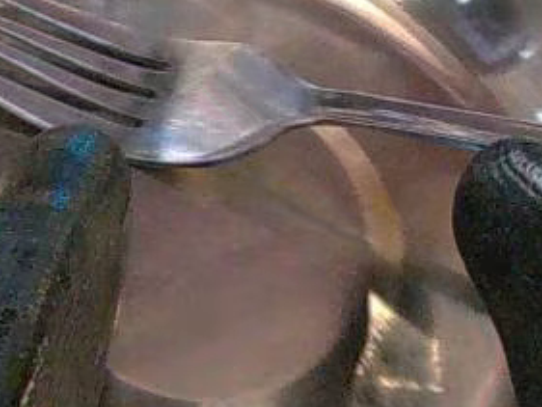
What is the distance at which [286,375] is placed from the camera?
121 millimetres

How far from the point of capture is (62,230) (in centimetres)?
7.4

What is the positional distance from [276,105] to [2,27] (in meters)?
0.05

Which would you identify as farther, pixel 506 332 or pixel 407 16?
pixel 407 16

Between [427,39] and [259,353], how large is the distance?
2.72 inches

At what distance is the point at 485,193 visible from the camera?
10.3 centimetres

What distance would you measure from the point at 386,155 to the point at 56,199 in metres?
0.07

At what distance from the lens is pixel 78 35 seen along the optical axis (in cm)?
13.1

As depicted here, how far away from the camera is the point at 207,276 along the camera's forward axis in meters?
0.12

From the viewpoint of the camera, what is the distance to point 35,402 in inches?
2.47

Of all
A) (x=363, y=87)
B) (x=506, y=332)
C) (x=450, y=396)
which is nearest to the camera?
(x=506, y=332)

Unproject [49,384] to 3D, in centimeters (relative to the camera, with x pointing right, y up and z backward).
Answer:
(-1.9, -1.5, -6.6)

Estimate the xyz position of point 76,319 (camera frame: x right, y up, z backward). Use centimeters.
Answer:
(-1.8, -1.1, -7.3)

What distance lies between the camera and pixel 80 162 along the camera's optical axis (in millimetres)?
92

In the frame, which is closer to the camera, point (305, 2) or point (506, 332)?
point (506, 332)

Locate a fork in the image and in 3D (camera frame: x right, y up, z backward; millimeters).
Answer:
[234,95], at (-7, 19, -133)

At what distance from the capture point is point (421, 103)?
142 millimetres

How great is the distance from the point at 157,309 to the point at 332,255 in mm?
30
